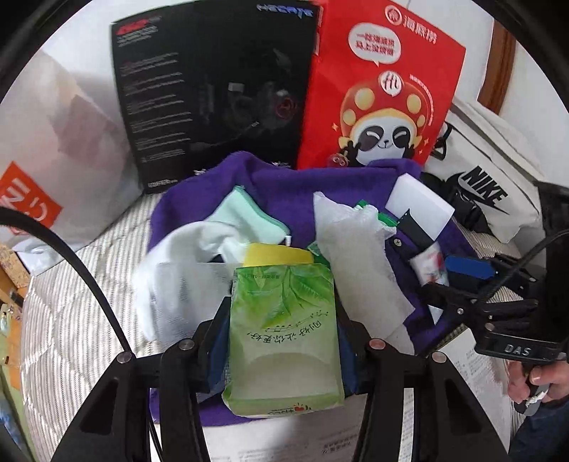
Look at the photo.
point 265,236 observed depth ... 19.6 centimeters
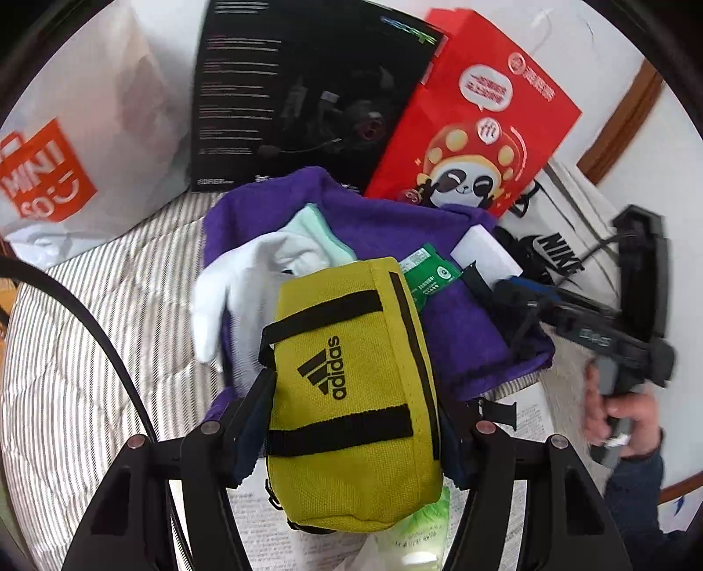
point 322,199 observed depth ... 24.6 centimeters
